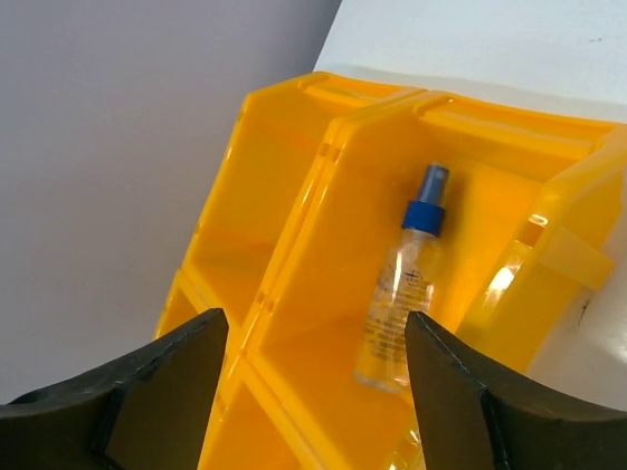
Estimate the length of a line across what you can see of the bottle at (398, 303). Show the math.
Actual span ≈ 12.3 cm
Opposite edges: (378, 387), (433, 165)
Apparent span = √((433 - 378)² + (387 - 165)²) = 229 px
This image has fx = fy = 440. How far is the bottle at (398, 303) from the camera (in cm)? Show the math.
Distance = focal length · actual span / apparent span = 440 · 12.3 / 229 = 23.6 cm
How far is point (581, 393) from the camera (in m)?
0.19
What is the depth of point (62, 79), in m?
0.34
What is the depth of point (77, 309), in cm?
41.4
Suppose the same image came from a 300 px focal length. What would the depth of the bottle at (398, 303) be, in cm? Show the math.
Distance = focal length · actual span / apparent span = 300 · 12.3 / 229 = 16.1 cm
